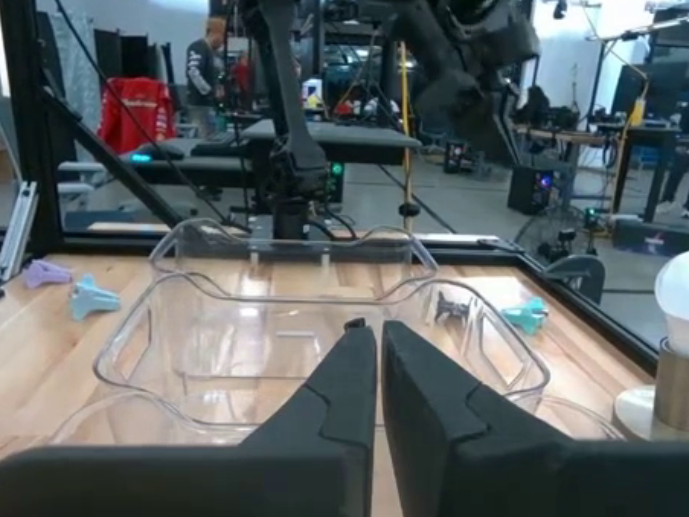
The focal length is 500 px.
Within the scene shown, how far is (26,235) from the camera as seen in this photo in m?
0.671

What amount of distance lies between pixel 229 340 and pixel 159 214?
0.946 ft

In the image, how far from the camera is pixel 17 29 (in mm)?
601

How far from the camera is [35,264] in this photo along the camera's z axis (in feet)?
2.128

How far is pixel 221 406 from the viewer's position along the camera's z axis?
407mm

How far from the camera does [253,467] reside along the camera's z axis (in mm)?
34

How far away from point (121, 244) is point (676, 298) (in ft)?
2.278

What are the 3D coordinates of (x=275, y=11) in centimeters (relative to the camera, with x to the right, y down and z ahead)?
(-10.0, -35.6, 70.7)

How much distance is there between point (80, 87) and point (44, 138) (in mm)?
3323

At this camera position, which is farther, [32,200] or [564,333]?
[32,200]

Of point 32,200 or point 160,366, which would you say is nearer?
point 160,366

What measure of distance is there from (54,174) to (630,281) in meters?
3.036

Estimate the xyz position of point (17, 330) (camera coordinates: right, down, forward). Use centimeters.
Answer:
(-34.2, 7.5, 50.6)

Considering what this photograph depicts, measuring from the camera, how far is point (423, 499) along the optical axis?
0.242ft

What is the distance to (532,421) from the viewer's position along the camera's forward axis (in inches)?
2.54

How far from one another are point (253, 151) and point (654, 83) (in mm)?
3579

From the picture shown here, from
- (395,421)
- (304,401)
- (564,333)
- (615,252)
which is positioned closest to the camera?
(304,401)

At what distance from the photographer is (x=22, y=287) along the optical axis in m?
0.606

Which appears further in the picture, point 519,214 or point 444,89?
point 519,214

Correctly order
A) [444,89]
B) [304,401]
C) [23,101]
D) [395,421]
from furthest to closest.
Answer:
[23,101]
[444,89]
[395,421]
[304,401]

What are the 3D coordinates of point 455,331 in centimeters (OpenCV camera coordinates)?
(12.5, 8.3, 56.0)

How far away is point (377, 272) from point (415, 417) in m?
0.658

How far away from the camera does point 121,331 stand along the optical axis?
29.3cm
